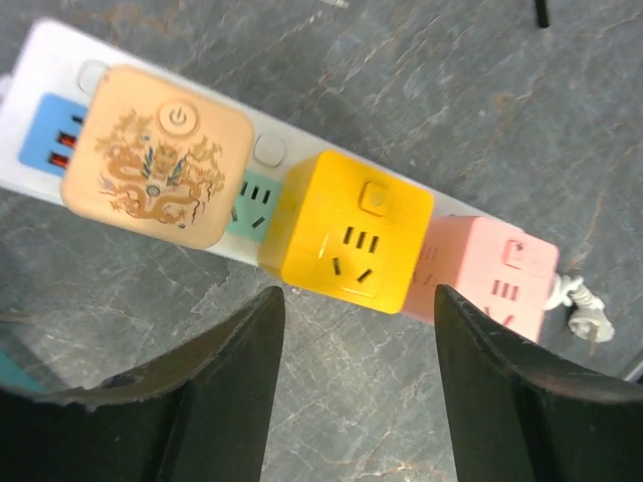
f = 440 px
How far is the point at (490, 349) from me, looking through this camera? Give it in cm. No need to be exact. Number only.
9
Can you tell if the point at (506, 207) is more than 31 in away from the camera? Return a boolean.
False
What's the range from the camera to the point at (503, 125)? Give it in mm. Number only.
320
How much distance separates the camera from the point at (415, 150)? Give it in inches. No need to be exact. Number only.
12
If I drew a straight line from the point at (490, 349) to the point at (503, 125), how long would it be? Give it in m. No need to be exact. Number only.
0.28
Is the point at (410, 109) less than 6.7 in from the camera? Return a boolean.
False
